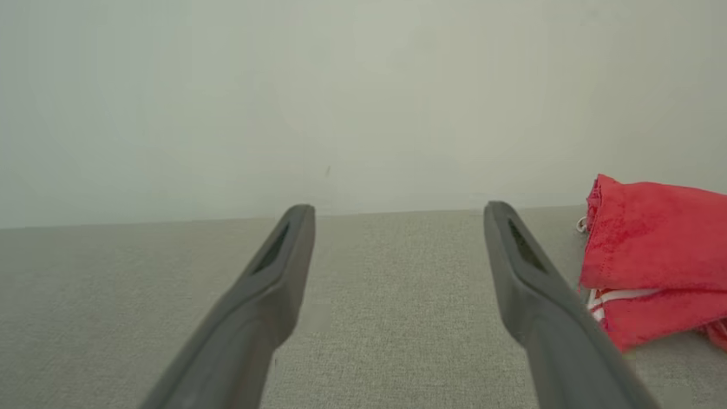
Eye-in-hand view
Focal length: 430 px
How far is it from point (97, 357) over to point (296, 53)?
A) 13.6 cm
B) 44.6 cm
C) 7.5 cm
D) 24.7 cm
B
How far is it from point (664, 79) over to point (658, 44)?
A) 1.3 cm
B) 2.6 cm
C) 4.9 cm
C
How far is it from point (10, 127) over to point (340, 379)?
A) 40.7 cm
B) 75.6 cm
B
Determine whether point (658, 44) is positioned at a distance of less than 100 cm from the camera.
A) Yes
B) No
A
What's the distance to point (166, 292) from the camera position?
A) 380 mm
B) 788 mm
A
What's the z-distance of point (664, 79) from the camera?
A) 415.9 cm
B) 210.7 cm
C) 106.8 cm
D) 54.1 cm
D
